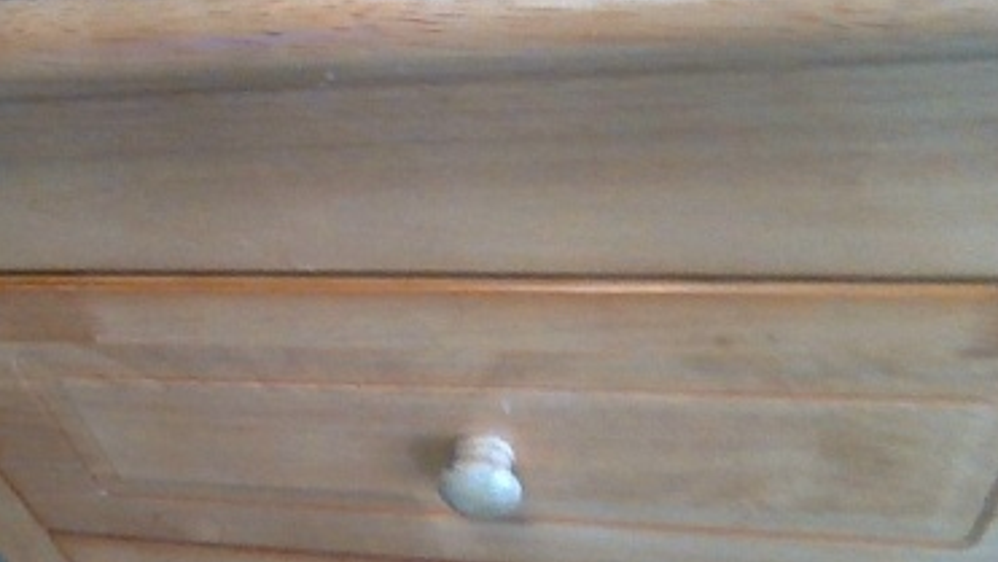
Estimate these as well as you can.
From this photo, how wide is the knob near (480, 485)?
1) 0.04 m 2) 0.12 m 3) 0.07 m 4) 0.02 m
4)

